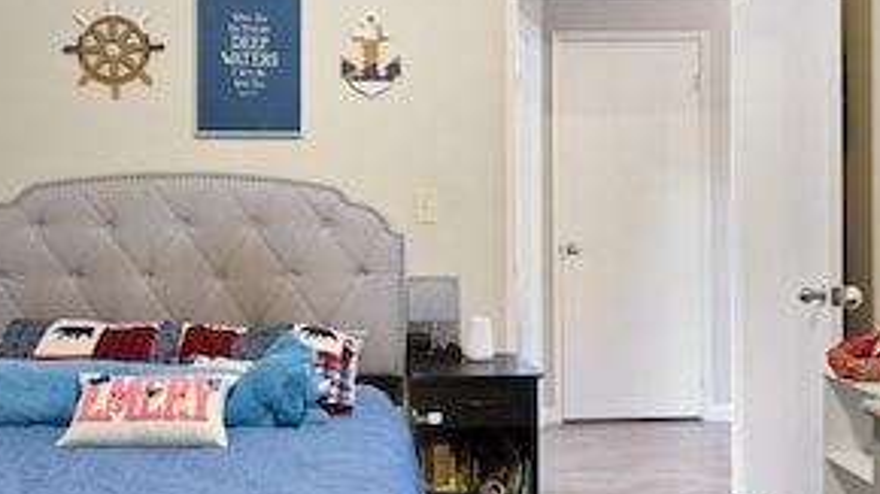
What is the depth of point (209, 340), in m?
3.54
